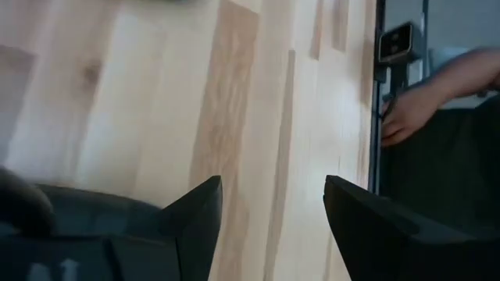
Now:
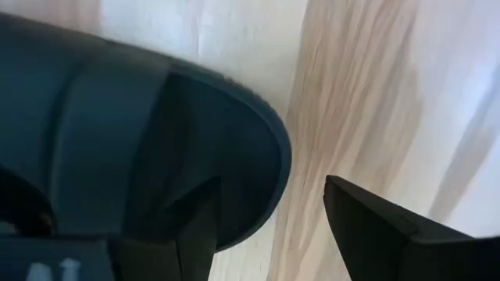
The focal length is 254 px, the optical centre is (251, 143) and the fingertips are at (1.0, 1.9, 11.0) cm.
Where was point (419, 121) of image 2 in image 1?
[249, 218]
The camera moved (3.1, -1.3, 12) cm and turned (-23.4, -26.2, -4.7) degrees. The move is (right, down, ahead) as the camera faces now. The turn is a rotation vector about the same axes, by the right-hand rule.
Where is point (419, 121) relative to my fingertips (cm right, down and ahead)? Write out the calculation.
Same point in image 1: (249, 218)
Lens distortion: small
With the camera's turn undone = (249, 218) rotated by (23.4, 26.2, 4.7) degrees = (370, 117)
Parallax in x = 370 - 419 = -49 px
Pixels from centre = 370 - 251 = 119 px
Depth = (focal length * move right - pixels from centre * move ahead) / parallax = (254 * 3.1 - 119 * 12) / (-49) = (787.4 - 1428) / (-49) = -640.6 / (-49) = 13.1 cm
Right of the camera = (x - centre x) * depth / focal length = (419 - 251) * 13.1 / 254 = 8.7 cm
Down from the camera = (y - centre y) * depth / focal length = (121 - 143) * 13.1 / 254 = -1.1 cm
Offset = (right, down, depth) - fingertips = (8.7, -1.1, 13.1) - (1.0, 1.9, 11.0) = (7.7, -3.0, 2.1) cm
If I closed now, would that point be between the fingertips? no
